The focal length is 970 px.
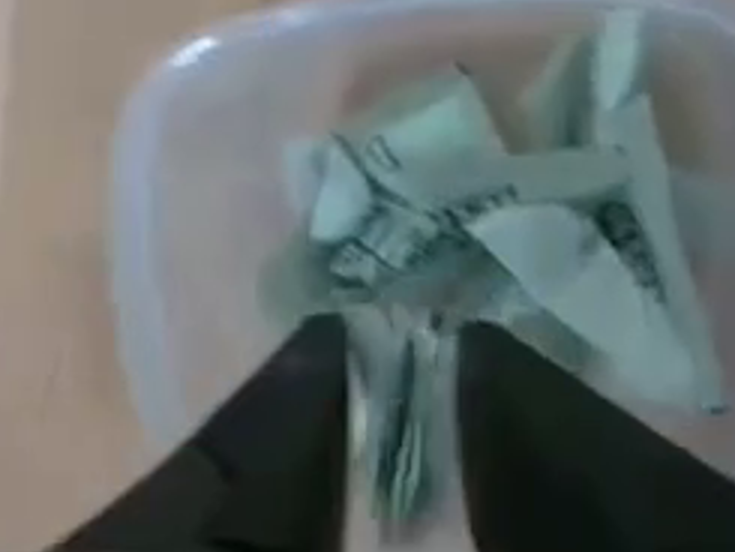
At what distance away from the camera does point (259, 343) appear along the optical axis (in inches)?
7.27

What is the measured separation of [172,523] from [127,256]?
13.1 centimetres

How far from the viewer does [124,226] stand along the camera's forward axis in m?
0.187

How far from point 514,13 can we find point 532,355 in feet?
0.256

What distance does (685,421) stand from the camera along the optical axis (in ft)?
0.555

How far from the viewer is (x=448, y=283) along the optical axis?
156 millimetres

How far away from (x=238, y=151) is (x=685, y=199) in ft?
0.251

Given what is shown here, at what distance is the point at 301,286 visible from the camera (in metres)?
0.172

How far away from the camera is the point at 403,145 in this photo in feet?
0.514

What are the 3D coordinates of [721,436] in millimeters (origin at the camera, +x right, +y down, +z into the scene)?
(61, 27, 172)

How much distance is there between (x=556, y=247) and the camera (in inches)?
5.78

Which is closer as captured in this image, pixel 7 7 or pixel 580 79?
pixel 580 79

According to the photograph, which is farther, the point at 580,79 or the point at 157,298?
the point at 157,298

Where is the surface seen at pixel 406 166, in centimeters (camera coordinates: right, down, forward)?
(0.6, -1.8, 15.5)

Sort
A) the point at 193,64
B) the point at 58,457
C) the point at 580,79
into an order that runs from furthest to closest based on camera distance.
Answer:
the point at 58,457
the point at 193,64
the point at 580,79

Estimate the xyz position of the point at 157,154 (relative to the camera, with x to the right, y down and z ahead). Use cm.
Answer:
(-4.0, -2.3, 18.0)

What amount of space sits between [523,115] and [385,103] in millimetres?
23

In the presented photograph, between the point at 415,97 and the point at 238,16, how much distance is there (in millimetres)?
36

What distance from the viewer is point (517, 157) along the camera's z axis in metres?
0.153

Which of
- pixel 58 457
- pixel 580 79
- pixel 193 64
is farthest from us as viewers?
pixel 58 457

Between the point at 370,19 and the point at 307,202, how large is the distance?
3.3cm

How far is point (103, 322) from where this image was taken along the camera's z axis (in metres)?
0.195
